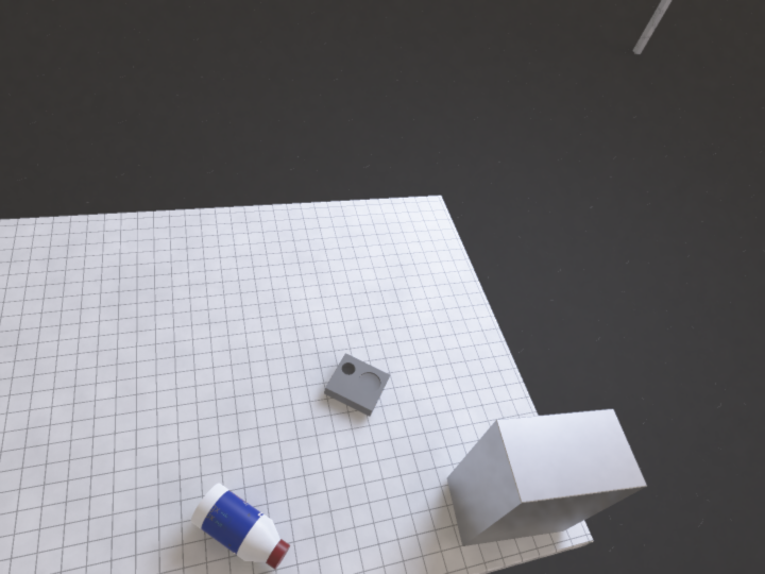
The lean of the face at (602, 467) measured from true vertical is 90 deg.
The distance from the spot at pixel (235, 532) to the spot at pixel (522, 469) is 33 centimetres.
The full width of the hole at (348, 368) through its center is 2 centimetres.
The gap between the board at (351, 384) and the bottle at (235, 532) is 18 centimetres.
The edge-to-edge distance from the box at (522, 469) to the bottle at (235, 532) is 22 centimetres.
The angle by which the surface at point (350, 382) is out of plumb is 90 deg.
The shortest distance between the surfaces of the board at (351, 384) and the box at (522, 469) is 14 centimetres.
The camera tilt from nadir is 38 deg.
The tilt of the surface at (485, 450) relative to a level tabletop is 90 deg.
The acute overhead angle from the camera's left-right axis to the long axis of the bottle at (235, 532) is 30 deg.
